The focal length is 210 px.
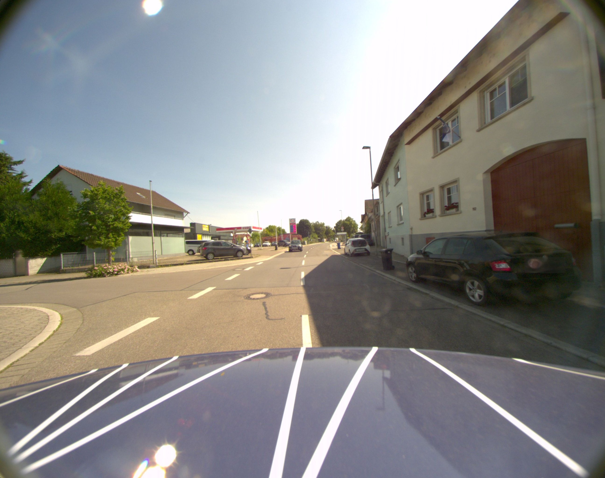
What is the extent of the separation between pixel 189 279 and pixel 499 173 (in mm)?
13231

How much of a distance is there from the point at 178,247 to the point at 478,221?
28.8 metres

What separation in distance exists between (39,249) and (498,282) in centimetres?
2754

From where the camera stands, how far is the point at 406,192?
1247cm

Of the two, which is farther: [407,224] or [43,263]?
[43,263]

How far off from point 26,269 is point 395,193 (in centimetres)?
2873

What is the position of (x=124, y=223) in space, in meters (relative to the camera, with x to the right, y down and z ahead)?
(-11.77, -1.21, 13.96)

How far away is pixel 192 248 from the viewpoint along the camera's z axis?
27657 millimetres

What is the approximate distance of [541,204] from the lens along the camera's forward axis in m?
6.00

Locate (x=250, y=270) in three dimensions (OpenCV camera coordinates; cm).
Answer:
(-320, 172, 1268)

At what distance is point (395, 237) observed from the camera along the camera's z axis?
16577 millimetres

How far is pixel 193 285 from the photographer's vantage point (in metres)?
8.65

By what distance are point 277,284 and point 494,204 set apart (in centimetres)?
827

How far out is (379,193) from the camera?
24362mm

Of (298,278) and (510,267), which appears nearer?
(510,267)

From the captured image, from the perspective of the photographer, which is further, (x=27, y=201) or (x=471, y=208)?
(x=27, y=201)

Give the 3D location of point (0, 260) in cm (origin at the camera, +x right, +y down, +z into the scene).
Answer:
(-2321, 145, 1628)

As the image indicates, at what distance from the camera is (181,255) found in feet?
85.2

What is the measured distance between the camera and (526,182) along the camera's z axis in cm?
635

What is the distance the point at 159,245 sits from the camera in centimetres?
2292

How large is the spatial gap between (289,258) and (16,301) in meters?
14.8

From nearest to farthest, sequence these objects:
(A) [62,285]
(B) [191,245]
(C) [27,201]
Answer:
1. (A) [62,285]
2. (C) [27,201]
3. (B) [191,245]

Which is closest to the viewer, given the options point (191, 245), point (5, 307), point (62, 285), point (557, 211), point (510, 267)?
point (510, 267)
